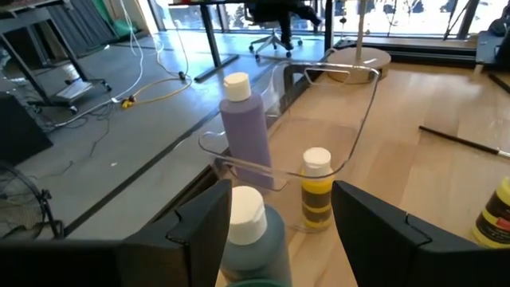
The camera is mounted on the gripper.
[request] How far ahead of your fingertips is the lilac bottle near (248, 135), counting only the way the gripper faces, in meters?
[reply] Something like 0.185m.
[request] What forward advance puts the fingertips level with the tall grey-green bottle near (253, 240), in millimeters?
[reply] Still 25mm.
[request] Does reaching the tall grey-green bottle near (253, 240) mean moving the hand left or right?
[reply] Hmm, left.
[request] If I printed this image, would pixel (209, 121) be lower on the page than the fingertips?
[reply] No.
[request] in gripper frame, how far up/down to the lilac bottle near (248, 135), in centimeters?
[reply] For the arm to point straight at the lilac bottle near (248, 135), its up/down shift in the end effector's frame is 3.5cm down.
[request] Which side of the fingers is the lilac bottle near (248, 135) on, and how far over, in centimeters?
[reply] My estimate is 2.1cm left.
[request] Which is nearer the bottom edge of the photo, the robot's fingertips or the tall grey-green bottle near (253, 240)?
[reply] The tall grey-green bottle near (253, 240) is nearer the bottom of the photo than the robot's fingertips.
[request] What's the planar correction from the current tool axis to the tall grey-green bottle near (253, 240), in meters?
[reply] It's 0.012m left and 0.047m down in the gripper's frame.
